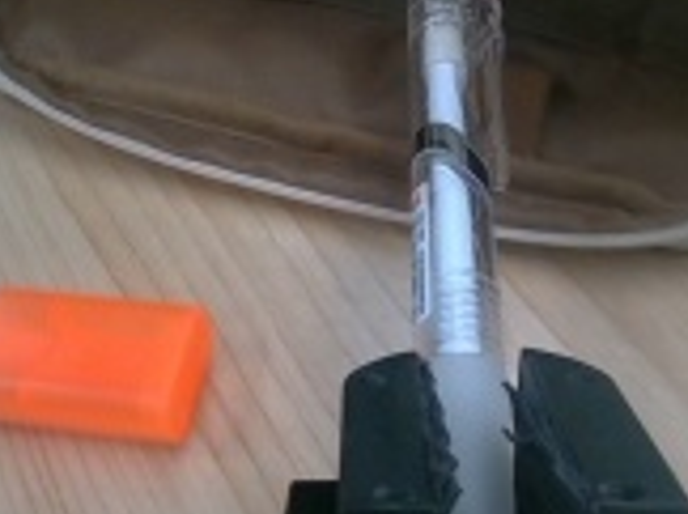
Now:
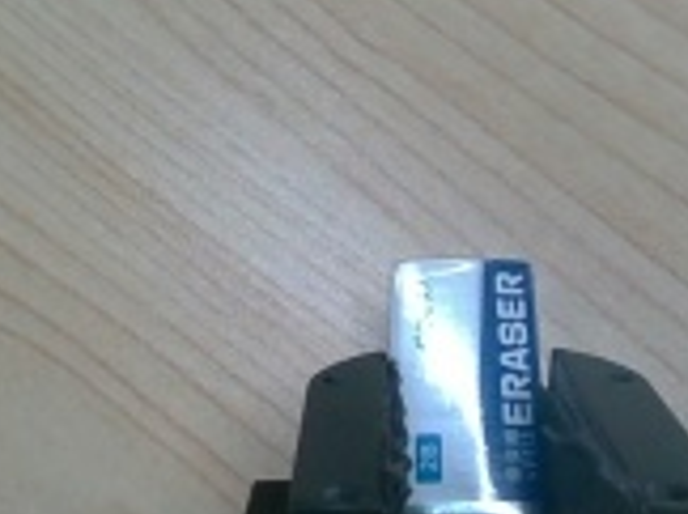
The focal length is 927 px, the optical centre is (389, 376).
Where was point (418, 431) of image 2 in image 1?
moved
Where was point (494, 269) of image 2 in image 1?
out of view
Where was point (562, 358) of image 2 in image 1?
on the gripper
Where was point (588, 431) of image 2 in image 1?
on the gripper
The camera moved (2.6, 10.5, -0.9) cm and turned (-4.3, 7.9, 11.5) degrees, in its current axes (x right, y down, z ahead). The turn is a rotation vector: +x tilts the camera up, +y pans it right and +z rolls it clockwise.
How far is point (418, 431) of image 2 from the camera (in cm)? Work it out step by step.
Match in image 1: it moved, so can't triangulate
Estimated depth ≈ 8.9 cm
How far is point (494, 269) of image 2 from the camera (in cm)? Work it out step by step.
Match in image 1: out of view, so can't triangulate
Estimated depth ≈ 9.5 cm
